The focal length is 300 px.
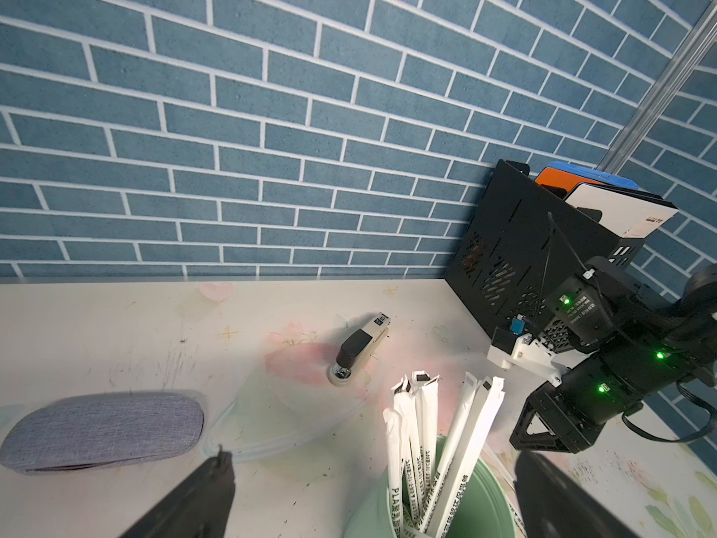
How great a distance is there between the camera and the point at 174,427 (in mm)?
336

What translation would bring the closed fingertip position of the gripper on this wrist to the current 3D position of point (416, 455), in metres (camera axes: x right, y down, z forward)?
(0.035, 0.062, 0.103)

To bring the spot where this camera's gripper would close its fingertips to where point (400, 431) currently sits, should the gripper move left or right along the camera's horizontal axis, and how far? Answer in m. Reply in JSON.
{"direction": "right", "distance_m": 0.023}

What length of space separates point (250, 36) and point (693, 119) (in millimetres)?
786

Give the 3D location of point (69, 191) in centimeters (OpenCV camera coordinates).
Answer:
(-38.5, -9.6, 43.0)

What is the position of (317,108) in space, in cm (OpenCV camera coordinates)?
(-5.7, -21.5, 45.4)

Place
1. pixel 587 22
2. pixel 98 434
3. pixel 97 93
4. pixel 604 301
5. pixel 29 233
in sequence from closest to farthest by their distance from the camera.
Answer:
pixel 604 301, pixel 98 434, pixel 97 93, pixel 29 233, pixel 587 22

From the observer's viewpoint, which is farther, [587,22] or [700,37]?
[700,37]

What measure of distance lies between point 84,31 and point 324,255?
0.403m

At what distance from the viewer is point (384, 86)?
1.513 feet

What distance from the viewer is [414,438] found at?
0.633 feet

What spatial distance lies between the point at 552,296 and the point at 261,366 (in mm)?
380

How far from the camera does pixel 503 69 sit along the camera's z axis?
49.7 centimetres

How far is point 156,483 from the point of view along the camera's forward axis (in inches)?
12.03

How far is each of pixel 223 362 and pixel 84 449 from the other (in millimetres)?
158

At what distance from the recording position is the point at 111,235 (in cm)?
47.7

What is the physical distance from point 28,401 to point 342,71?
523mm

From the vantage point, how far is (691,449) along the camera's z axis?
521 mm

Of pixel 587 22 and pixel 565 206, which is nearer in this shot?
pixel 565 206

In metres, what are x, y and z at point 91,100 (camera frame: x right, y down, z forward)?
(-0.312, -0.184, 0.384)

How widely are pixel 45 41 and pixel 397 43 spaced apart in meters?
0.397

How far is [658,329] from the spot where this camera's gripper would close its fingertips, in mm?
295

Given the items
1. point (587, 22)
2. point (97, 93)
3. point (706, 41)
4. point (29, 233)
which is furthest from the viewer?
point (706, 41)

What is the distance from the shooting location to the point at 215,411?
1.225 feet

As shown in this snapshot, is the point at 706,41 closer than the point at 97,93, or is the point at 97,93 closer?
the point at 97,93

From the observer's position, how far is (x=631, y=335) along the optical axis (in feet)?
0.862

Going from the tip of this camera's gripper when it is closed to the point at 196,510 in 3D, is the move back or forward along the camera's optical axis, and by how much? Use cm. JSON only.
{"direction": "back", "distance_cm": 2.0}
